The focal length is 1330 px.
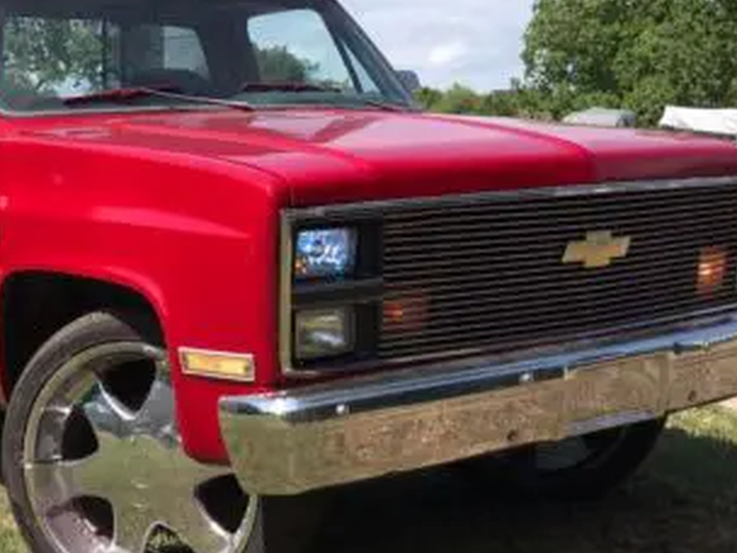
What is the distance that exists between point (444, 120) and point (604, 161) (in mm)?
641

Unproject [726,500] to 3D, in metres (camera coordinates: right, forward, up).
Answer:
(1.24, 4.80, -0.78)

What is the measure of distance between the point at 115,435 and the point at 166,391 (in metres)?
0.23

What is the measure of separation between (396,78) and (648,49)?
67821 mm

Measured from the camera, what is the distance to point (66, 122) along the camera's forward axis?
406cm

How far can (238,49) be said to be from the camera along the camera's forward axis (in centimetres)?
474

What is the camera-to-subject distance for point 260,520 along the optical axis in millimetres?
3365

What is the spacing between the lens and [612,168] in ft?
11.9

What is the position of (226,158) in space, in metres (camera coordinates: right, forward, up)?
(-0.34, 3.16, 0.28)

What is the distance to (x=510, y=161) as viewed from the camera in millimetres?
3380

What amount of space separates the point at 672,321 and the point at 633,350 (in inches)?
14.2

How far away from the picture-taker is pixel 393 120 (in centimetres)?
403

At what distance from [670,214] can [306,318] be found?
4.32ft

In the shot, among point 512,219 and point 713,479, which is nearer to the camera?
point 512,219

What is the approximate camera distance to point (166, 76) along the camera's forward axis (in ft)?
14.8

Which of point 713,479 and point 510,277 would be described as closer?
point 510,277

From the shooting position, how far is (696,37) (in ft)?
137

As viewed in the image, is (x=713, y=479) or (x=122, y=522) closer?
(x=122, y=522)

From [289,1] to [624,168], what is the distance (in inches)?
72.4

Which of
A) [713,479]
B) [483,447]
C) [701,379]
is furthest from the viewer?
[713,479]

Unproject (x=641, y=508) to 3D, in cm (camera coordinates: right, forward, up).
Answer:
(94, 473, -80)

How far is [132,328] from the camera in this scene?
3.46m

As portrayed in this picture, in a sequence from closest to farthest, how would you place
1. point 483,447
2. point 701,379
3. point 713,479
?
1. point 483,447
2. point 701,379
3. point 713,479
